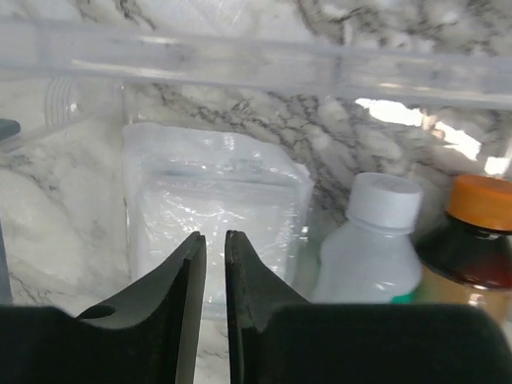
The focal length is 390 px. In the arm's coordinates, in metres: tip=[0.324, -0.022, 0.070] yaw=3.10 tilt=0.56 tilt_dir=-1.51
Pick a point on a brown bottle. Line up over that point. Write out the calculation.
Brown bottle: pixel (472, 267)
Going straight down, the gripper lands at: (225, 193)
Gap right in the image ≈ 0.108 m
Gap up in the image ≈ -0.018 m
Image right, in the arm's axes = (cos(yaw), sin(yaw)) = (cos(3.10), sin(3.10)) = (-0.999, 0.042)
Image up, in the arm's axes = (-sin(yaw), cos(yaw)) = (-0.042, -0.999)
Move = gap right × image right + gap up × image up = 0.108 × (-0.999, 0.042) + (-0.018) × (-0.042, -0.999) = (-0.107, 0.023) m
New position = tip + move = (0.324, -0.022) + (-0.107, 0.023) = (0.217, 0.001) m
Distance to move = √((-0.107)² + 0.023²) = 0.109 m
Already lined up (within 0.02 m)? 0.109 ≥ 0.02, so no
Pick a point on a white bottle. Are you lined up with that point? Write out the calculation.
White bottle: pixel (371, 265)
Going straight down, the gripper lands at: (225, 193)
Gap right in the image ≈ 0.066 m
Gap up in the image ≈ -0.017 m
Image right, in the arm's axes = (cos(yaw), sin(yaw)) = (cos(3.10), sin(3.10)) = (-0.999, 0.042)
Image up, in the arm's axes = (-sin(yaw), cos(yaw)) = (-0.042, -0.999)
Move = gap right × image right + gap up × image up = 0.066 × (-0.999, 0.042) + (-0.017) × (-0.042, -0.999) = (-0.065, 0.020) m
New position = tip + move = (0.324, -0.022) + (-0.065, 0.020) = (0.259, -0.002) m
Distance to move = √((-0.065)² + 0.020²) = 0.068 m
Lined up (within 0.02 m)? 0.068 ≥ 0.02, so no
